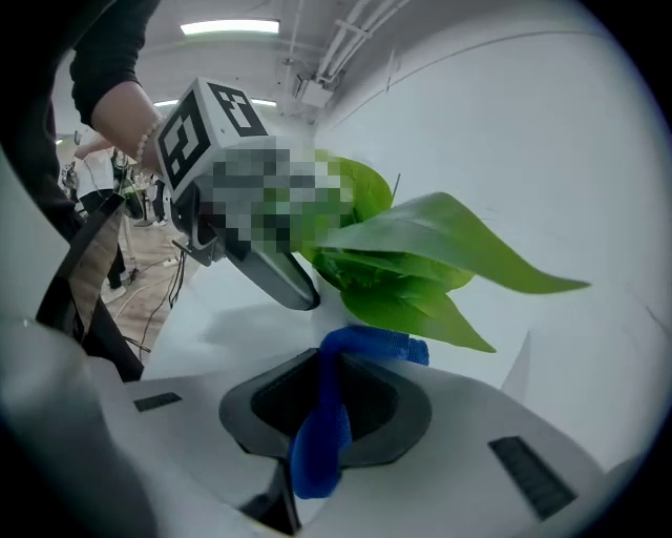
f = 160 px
I want to know how far pixel (391, 165) is from the camera.
110cm.
How much extra distance from the camera does pixel (277, 129) have compared with pixel (353, 145)?
194cm.
Pixel (385, 156) — depth?
116cm.
For this image, determine the depth of pixel (365, 135).
144cm.
